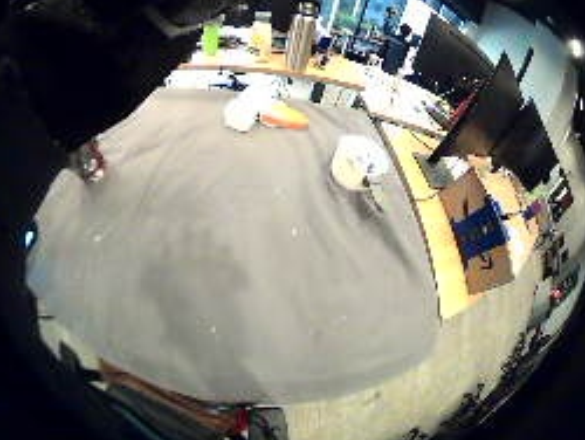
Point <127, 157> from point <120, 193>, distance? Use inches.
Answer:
Around 4.2 inches
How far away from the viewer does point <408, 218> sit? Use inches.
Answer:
Around 16.7 inches
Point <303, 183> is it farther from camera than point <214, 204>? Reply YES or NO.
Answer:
YES
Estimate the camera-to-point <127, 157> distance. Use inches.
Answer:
Around 12.4 inches
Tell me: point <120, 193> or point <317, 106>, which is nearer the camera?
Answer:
Point <120, 193>
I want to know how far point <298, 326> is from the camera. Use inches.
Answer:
Around 11.2 inches
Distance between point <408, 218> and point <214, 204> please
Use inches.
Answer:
Around 17.9 inches
